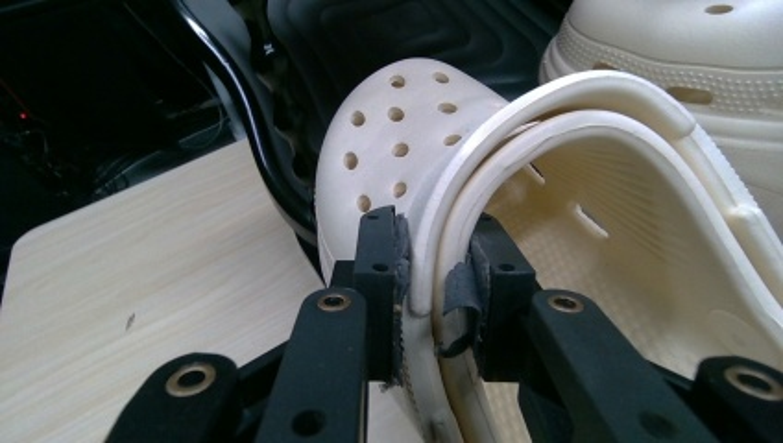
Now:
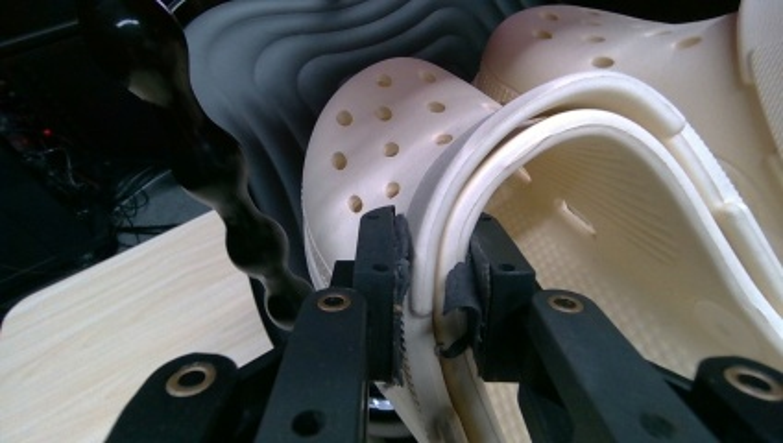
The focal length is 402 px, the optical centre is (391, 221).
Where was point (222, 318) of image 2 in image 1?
[220, 234]
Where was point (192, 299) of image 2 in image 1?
[192, 222]
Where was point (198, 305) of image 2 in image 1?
[197, 226]
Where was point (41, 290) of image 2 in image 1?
[48, 222]
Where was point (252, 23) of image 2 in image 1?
out of view
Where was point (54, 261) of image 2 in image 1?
hidden
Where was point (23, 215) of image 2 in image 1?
[1, 192]
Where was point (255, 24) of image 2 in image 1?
out of view
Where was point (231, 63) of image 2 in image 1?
out of view
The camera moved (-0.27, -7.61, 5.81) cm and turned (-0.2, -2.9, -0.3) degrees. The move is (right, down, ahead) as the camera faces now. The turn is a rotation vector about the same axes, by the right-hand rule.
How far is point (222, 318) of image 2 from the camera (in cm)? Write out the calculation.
Same point in image 1: (220, 234)
Lens distortion: small
With the camera's turn undone = (220, 234) rotated by (0.2, 2.9, 0.3) degrees = (243, 232)
Parallax in y = 232 - 318 = -86 px
Pixels from centre = 232 - 221 = 11 px
Depth = (focal length · move down - pixels from centre · move ahead) / parallax = (402 · (-7.61) - 11 · 5.81) / (-86) = (-3059.22 - 63.91) / (-86) = -3123.13 / (-86) = 36.3 cm
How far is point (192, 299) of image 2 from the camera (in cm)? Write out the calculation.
Same point in image 1: (192, 222)
Lens distortion: small
With the camera's turn undone = (192, 222) rotated by (0.2, 2.9, 0.3) degrees = (217, 220)
Parallax in y = 220 - 299 = -79 px
Pixels from centre = 220 - 221 = -1 px
Depth = (focal length · move down - pixels from centre · move ahead) / parallax = (402 · (-7.61) - (-1) · 5.81) / (-79) = (-3059.22 - (-5.81)) / (-79) = -3053.41 / (-79) = 38.7 cm
